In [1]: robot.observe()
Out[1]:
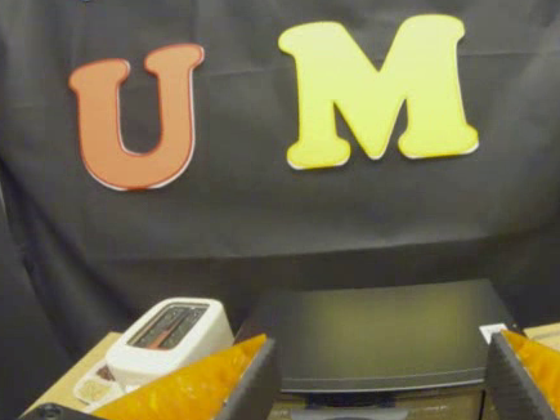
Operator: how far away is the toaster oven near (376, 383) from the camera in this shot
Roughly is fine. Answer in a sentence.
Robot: The distance from the camera to the toaster oven near (376, 383) is 0.35 m.
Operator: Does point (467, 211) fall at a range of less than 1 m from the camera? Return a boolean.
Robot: true
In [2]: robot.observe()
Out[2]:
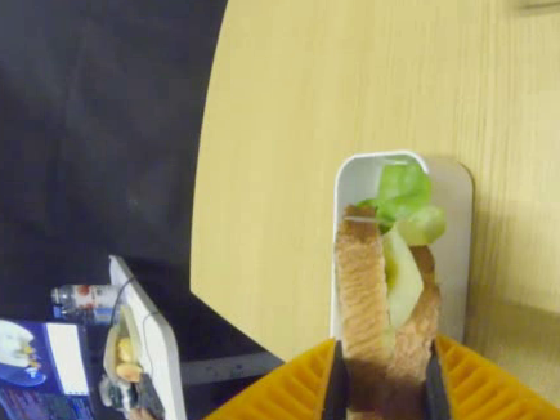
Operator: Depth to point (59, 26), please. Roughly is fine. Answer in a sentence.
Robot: The estimated depth of point (59, 26) from the camera is 0.75 m.
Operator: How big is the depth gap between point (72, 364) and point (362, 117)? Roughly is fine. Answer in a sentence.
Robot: The distance from the camera to point (72, 364) minus the distance to point (362, 117) comes out to 0.97 m.
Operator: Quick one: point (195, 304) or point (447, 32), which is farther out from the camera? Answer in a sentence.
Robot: Comparing point (195, 304) and point (447, 32), the more distant object is point (195, 304).
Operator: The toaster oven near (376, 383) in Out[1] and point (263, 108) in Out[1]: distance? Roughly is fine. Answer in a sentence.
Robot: The toaster oven near (376, 383) in Out[1] and point (263, 108) in Out[1] sit about 0.60 m from each other.
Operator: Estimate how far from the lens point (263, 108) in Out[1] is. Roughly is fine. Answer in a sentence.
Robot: Looking through the camera, point (263, 108) in Out[1] is about 0.78 m away.
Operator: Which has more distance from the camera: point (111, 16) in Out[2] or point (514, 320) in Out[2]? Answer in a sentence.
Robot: Seen from the camera, of point (514, 320) in Out[2] and point (111, 16) in Out[2] the further one is point (111, 16) in Out[2].
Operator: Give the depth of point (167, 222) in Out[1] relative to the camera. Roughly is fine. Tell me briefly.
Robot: The depth at point (167, 222) in Out[1] is 0.83 m.
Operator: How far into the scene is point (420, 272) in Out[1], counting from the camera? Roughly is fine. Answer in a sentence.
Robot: The z-distance from the camera to point (420, 272) in Out[1] is 0.76 m.
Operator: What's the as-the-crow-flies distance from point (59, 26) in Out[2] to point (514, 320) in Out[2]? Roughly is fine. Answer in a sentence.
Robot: The direct distance between point (59, 26) in Out[2] and point (514, 320) in Out[2] works out to 0.98 m.
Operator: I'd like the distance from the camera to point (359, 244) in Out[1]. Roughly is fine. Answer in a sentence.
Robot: In camera coordinates, point (359, 244) in Out[1] has a depth of 0.77 m.
